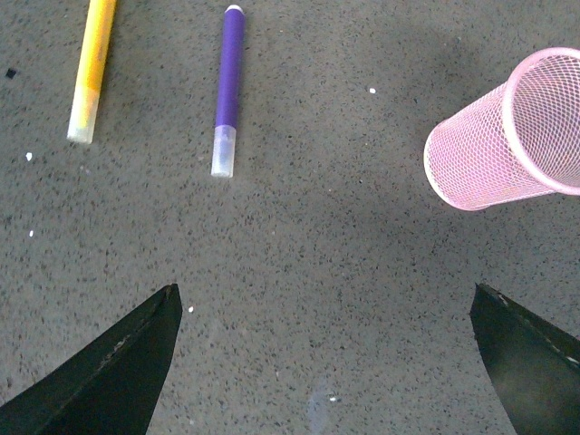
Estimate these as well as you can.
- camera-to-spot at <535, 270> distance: 0.298 metres
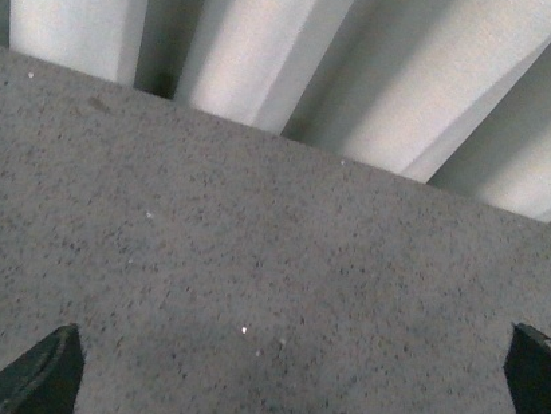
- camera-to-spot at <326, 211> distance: 0.361 metres
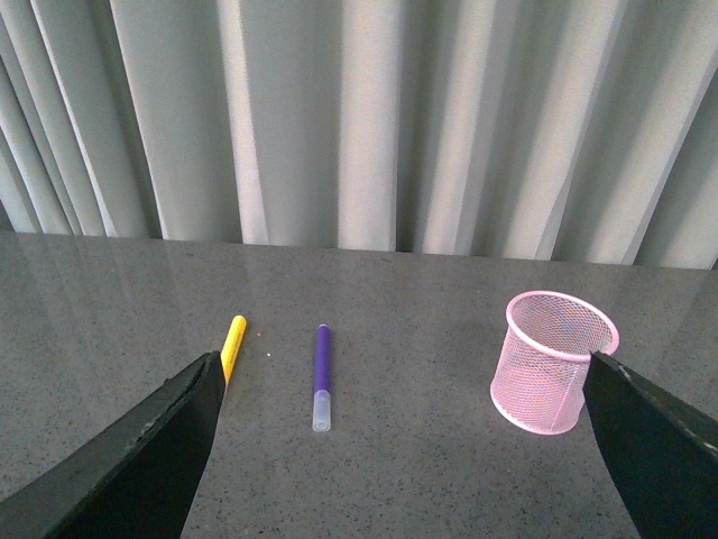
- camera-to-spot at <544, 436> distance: 0.389 metres
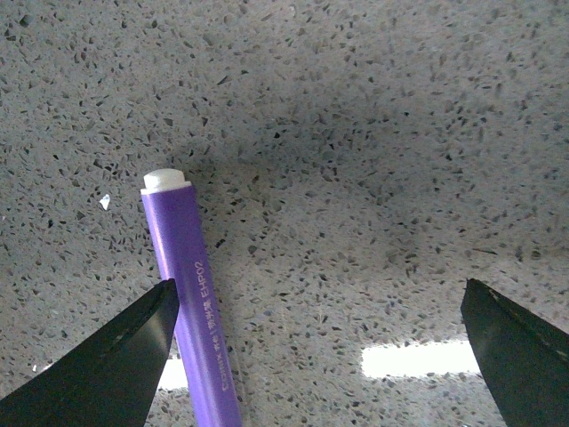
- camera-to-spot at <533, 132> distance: 0.111 metres
